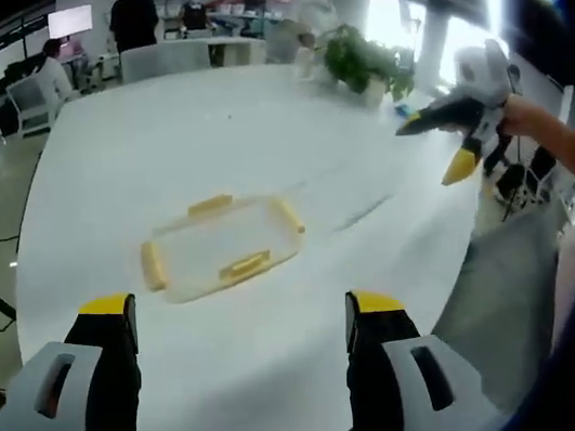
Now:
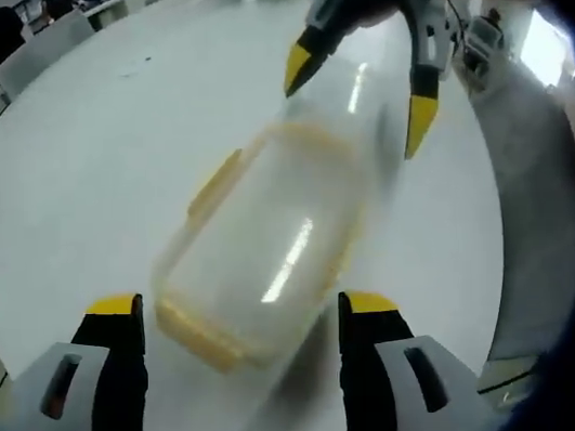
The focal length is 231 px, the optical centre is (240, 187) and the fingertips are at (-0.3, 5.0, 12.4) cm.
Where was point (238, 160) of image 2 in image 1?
[230, 203]
